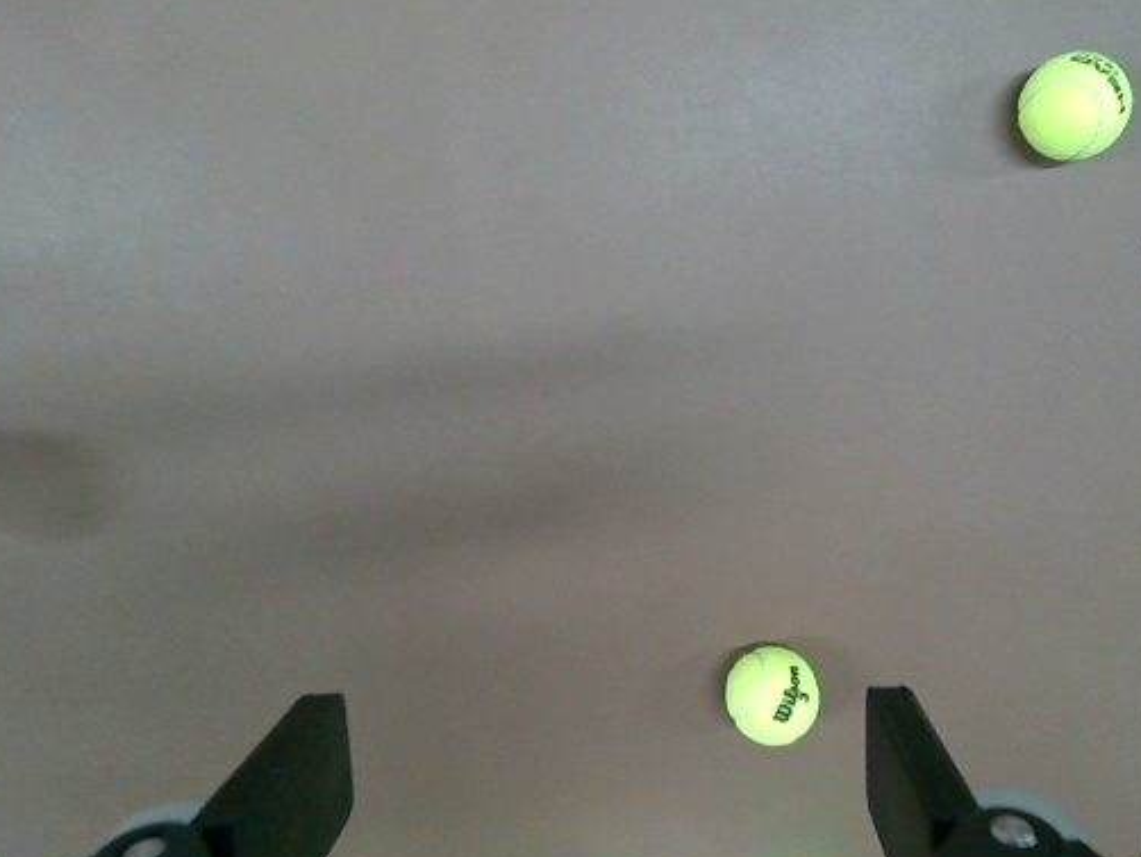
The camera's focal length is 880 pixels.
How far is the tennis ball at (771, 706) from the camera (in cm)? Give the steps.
Physical size ~ 7.0 cm
Edge pixels: (771, 644), (771, 746)
Size in pixels = 746 - 644 = 102 px
Depth = focal length * physical size / size in pixels = 880 * 7.0 / 102 = 60.4 cm
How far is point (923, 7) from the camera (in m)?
0.582
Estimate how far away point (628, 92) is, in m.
0.595
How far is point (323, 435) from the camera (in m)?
0.647
